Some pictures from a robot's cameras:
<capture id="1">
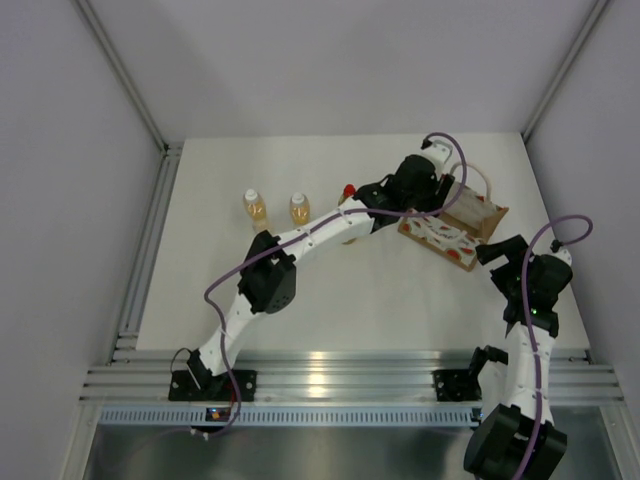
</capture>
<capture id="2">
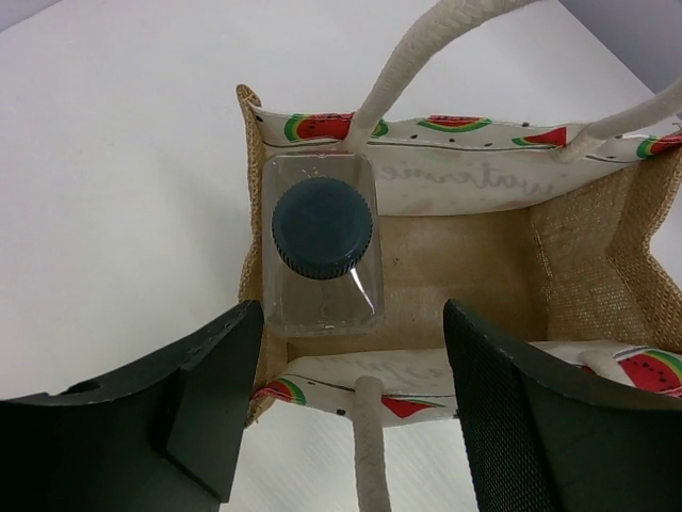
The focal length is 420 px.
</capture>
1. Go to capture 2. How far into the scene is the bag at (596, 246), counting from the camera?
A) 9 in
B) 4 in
A
